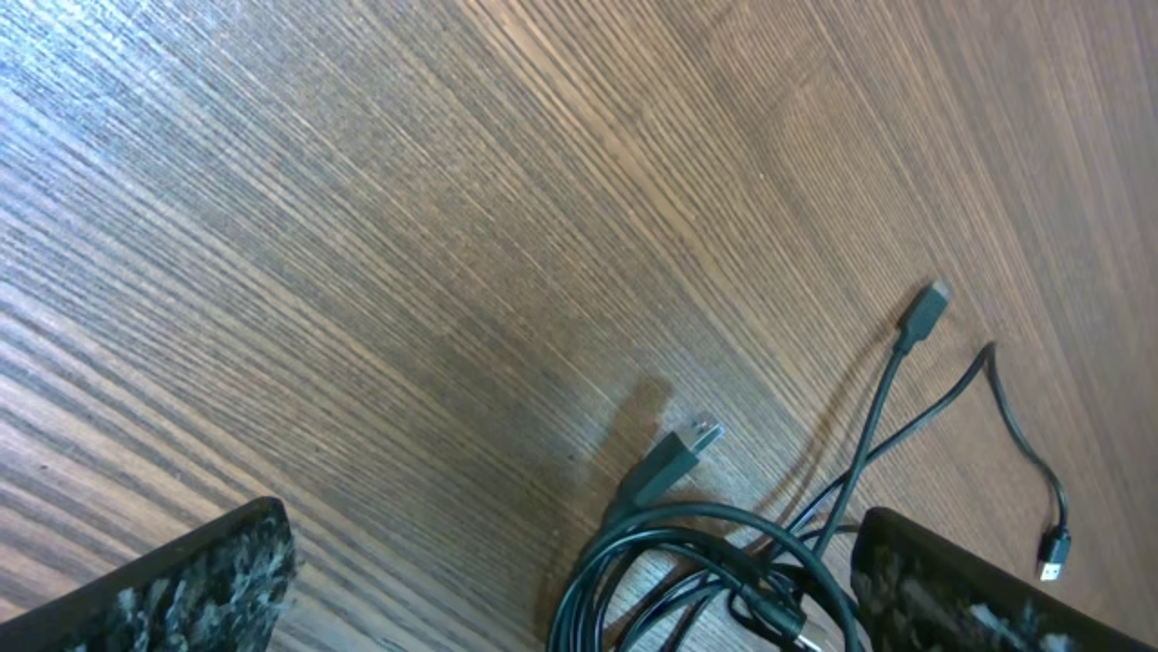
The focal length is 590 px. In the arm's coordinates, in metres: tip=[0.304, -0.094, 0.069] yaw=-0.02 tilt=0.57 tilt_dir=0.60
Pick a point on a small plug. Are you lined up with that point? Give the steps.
Small plug: at (1055, 542)
Going straight down, the gripper lands at: (443, 409)
Gap right in the image ≈ 0.369 m
Gap up in the image ≈ -0.127 m
Image right, in the arm's axes = (cos(yaw), sin(yaw)) = (cos(-0.02), sin(-0.02)) = (1.000, -0.020)
Image up, in the arm's axes = (-sin(yaw), cos(yaw)) = (0.020, 1.000)
Move = gap right · image right + gap up · image up = 0.369 · (1.000, -0.020) + (-0.127) · (0.020, 1.000) = (0.366, -0.134) m
Target = tip + move = (0.304, -0.094) + (0.366, -0.134) = (0.670, -0.228) m
Length of the move = √(0.366² + (-0.134)²) = 0.390 m
Lined up (within 0.02 m)? 0.390 ≥ 0.02, so no
